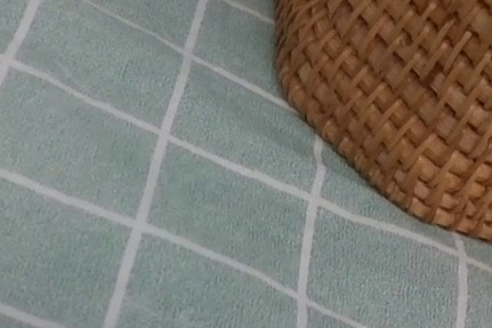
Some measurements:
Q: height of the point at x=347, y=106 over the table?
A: Its height is 1.5 cm.
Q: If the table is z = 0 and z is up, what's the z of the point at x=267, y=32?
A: It's 0.0 cm up.
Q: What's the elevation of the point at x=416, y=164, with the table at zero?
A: Its height is 1.8 cm.
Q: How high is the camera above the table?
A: It's 18.7 cm up.
